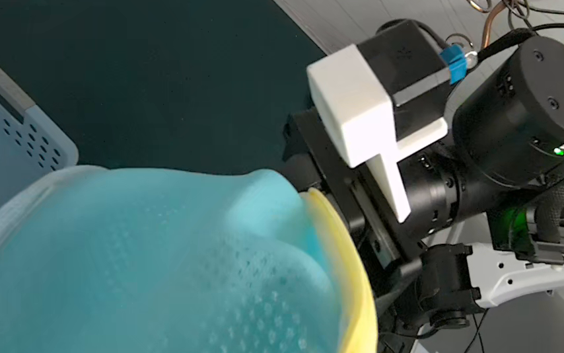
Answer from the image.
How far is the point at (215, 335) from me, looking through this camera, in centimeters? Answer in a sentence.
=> The depth of the point at (215, 335) is 11.8 cm.
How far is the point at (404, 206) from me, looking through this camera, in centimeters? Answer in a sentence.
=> The depth of the point at (404, 206) is 21.8 cm.
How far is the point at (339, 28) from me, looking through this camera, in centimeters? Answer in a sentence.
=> The depth of the point at (339, 28) is 77.5 cm.
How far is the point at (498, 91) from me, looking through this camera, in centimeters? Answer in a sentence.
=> The depth of the point at (498, 91) is 21.6 cm.
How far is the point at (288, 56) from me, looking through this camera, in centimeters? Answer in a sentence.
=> The depth of the point at (288, 56) is 71.1 cm.
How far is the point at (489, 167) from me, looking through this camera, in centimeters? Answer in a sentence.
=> The depth of the point at (489, 167) is 23.4 cm.
